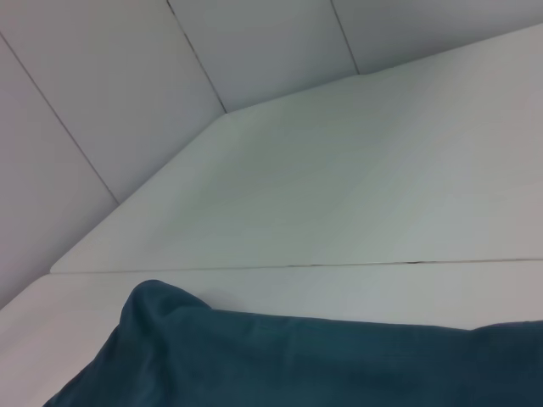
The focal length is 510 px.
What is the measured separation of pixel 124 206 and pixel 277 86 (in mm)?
425

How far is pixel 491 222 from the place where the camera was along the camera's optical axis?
45.9 cm

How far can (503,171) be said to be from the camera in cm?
51.7

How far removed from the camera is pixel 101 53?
1.06 metres

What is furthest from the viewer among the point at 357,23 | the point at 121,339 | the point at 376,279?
the point at 357,23

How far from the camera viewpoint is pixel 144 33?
3.718 feet

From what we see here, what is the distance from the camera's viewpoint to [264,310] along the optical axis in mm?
505

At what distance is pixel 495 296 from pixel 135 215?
2.283 ft

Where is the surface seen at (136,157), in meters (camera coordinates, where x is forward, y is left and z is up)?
(1.107, 0.300, 0.104)

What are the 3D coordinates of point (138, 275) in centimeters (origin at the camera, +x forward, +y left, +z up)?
(71.2, 19.0, -9.7)

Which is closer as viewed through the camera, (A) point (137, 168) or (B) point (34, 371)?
(B) point (34, 371)

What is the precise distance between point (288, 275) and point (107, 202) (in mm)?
631

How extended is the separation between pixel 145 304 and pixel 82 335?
0.524 ft

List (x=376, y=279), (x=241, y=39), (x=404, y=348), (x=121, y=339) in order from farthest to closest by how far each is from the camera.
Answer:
(x=241, y=39)
(x=121, y=339)
(x=376, y=279)
(x=404, y=348)

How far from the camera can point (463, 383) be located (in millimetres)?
311

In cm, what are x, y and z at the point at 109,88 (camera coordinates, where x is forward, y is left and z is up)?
(106.6, 34.4, 24.2)

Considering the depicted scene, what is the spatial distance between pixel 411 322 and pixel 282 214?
290 millimetres

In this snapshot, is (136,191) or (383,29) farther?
(136,191)

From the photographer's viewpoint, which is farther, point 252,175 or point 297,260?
point 252,175

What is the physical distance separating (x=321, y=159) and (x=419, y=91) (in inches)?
7.57

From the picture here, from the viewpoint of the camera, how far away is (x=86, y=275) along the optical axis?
808 mm

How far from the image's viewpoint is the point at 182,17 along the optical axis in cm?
117.6

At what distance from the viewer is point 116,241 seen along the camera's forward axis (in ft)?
2.87
